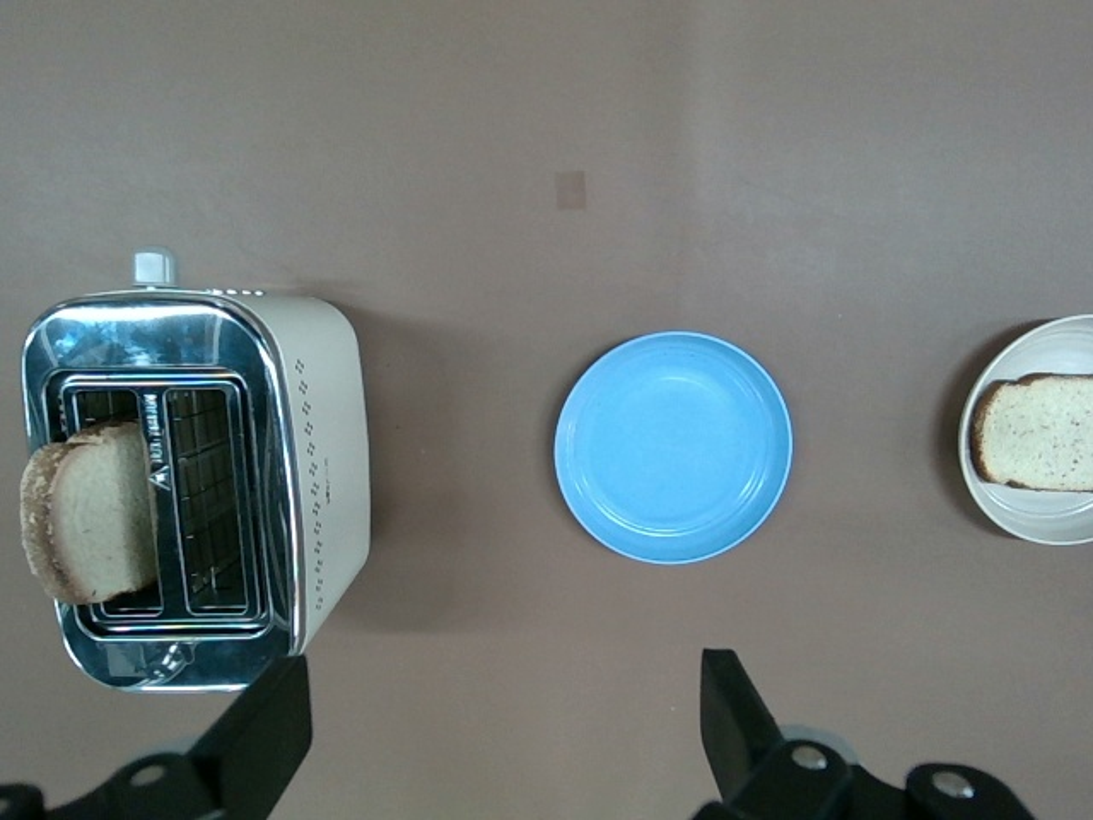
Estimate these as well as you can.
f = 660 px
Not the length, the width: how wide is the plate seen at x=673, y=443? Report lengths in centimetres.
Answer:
19.7 centimetres
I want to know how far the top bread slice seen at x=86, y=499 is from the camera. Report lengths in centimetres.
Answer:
36.5 centimetres
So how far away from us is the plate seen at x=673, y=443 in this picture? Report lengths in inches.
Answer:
22.3 inches
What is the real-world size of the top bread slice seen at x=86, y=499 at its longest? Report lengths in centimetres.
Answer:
9.6 centimetres
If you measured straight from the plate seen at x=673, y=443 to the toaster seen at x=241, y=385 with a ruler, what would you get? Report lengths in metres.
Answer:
0.341 metres
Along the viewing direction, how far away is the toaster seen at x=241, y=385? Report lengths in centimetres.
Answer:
37.7 centimetres
